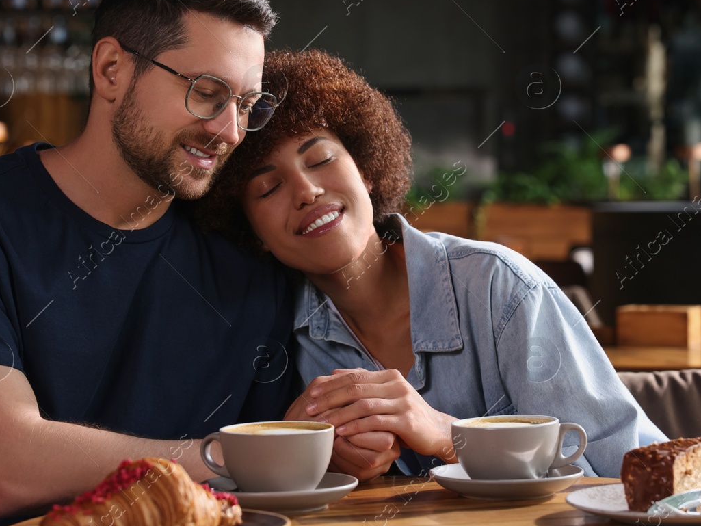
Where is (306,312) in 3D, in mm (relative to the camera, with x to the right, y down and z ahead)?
(-72, 82, 1730)

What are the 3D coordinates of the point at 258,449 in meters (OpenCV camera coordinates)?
(-0.10, 0.20, 1.15)

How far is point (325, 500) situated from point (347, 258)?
58 centimetres

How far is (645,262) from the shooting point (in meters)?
4.11

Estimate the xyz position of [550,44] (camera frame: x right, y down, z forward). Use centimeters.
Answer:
(207, -226, 1070)

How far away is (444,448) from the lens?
4.56 feet

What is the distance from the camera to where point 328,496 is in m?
1.16

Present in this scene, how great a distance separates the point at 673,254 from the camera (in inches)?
160

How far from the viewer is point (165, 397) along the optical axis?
63.6 inches

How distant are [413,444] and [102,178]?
0.66 m

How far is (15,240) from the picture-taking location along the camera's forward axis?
5.02 ft

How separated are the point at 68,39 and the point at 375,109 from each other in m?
4.82

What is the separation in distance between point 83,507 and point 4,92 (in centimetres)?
709

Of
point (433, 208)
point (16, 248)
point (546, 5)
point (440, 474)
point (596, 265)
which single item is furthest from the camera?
point (546, 5)

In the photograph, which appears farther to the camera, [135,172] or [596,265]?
[596,265]

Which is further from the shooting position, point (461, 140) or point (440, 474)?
point (461, 140)

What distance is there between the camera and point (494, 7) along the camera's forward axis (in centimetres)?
1119

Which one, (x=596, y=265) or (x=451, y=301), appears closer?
(x=451, y=301)

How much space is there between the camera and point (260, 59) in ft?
5.41

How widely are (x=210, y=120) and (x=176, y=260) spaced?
248 mm

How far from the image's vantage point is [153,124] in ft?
5.28

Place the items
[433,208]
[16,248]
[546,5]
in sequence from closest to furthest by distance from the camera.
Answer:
1. [16,248]
2. [433,208]
3. [546,5]

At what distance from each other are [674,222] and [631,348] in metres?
1.50
